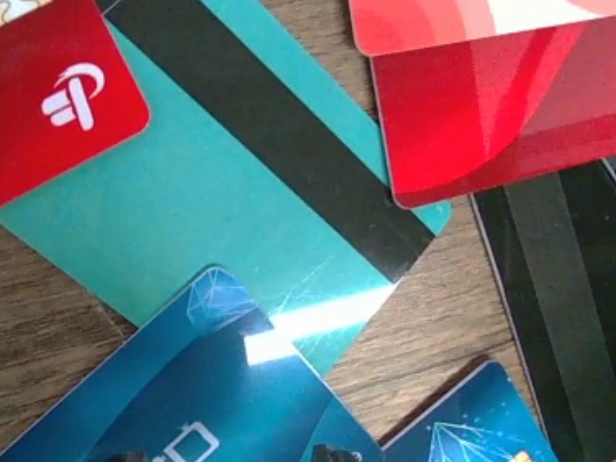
How far is the point at x=403, y=118 from me, looking through this camera?
1: 118 millimeters
2: 36 millimeters
3: 65 millimeters
=> 1
What's the camera depth reading for the point at x=567, y=394?
1: 291 millimeters
2: 35 millimeters
3: 143 millimeters
4: 70 millimeters
=> 3
How far from the camera would you say the point at x=330, y=418 is?
1: 121 millimeters
2: 253 millimeters
=> 1
Please report the distance between the lens and the point at x=374, y=190.
1: 119 millimeters
2: 187 millimeters
=> 1
farther from camera: the point at x=552, y=320 than the point at x=389, y=81?
1: No
2: Yes
=> 2
What's the distance to the point at x=313, y=380 from the camera position?
1: 58 millimeters
2: 119 millimeters
=> 2
Distance from the point at x=330, y=418 to the point at x=552, y=320?
1: 105 millimeters
2: 52 millimeters
3: 26 millimeters
=> 2
